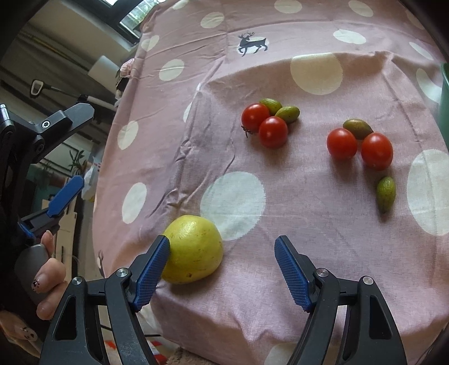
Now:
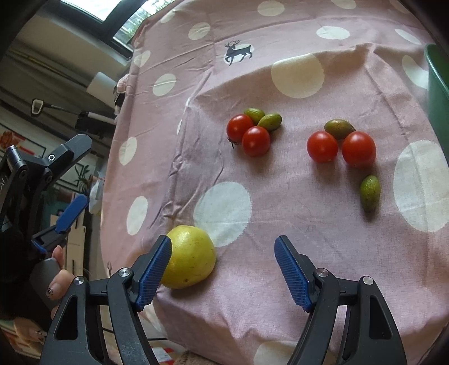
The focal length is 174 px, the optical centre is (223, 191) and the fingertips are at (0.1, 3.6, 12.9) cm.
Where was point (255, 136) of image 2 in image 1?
[272, 126]
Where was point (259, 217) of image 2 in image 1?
[273, 211]
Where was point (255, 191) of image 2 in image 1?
[269, 183]
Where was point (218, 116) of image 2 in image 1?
[231, 104]
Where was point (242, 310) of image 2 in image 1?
[254, 310]
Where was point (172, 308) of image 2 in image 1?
[172, 306]
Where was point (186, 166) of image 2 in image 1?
[194, 152]
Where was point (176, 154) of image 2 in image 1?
[184, 139]
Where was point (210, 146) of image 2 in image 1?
[221, 133]
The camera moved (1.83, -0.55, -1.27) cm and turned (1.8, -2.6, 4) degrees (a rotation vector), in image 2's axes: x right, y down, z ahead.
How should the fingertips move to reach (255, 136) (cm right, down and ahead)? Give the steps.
Match in image 1: (272, 126)
Lens distortion: too large to triangulate
Estimated depth: about 16.1 cm
Right of the camera: about 3.1 cm
Down from the camera: about -5.4 cm
Offset = (right, down, depth) - fingertips = (3.1, -5.4, 16.1) - (0.1, 3.6, 12.9) = (3.0, -9.0, 3.2) cm
Between the fingers? no
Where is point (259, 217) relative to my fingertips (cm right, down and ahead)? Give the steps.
Match in image 1: (273, 211)
Lens distortion: small
Without the rotation = (273, 211) rotated by (-1.8, 2.6, -4) degrees = (283, 213)
Shift in x = 283 - 259 = 24 px
Pixels from centre = 283 - 223 = 60 px
Depth = (focal length * move right - pixels from centre * move ahead) / shift = (174 * 1.83 - 60 * (-1.27)) / 24 = (318.42 - (-76.2)) / 24 = 394.62 / 24 = 16.4 cm
Right of the camera = (x - centre x) * depth / focal length = (259 - 223) * 16.4 / 174 = 3.4 cm
Down from the camera = (y - centre y) * depth / focal length = (217 - 191) * 16.4 / 174 = 2.5 cm
Offset = (right, down, depth) - fingertips = (3.4, 2.5, 16.4) - (0.1, 3.6, 12.9) = (3.3, -1.1, 3.5) cm
Between the fingers? no
